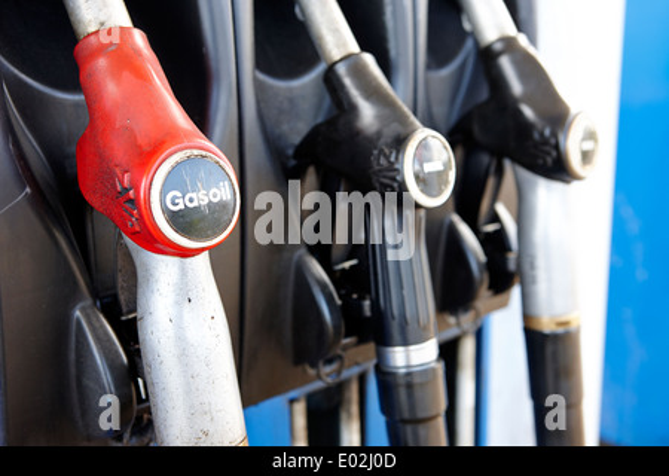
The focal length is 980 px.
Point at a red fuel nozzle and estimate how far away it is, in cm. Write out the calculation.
Location: (149, 152)
Opposite edges: (92, 33), (196, 253)
Span in pixels = sqrt((196 - 92)^2 + (253 - 33)^2) = 243 px
True span ≈ 14.7 cm
Depth = focal length * true span / span in pixels = 980 * 14.7 / 243 = 59.3 cm
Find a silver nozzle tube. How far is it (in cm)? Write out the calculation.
Location: (186, 351)
Opposite edges: (164, 256), (208, 445)
Span in pixels = sqrt((208 - 164)^2 + (445 - 256)^2) = 194 px
True span ≈ 12.7 cm
Depth = focal length * true span / span in pixels = 980 * 12.7 / 194 = 64.2 cm
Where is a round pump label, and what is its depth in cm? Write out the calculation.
Location: (195, 200)
Opposite edges: (195, 152), (198, 246)
Span in pixels = sqrt((198 - 195)^2 + (246 - 152)^2) = 94 px
True span ≈ 5.6 cm
Depth = focal length * true span / span in pixels = 980 * 5.6 / 94 = 58.4 cm
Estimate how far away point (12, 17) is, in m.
0.697
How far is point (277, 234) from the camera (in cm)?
79.3
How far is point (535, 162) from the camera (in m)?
0.795
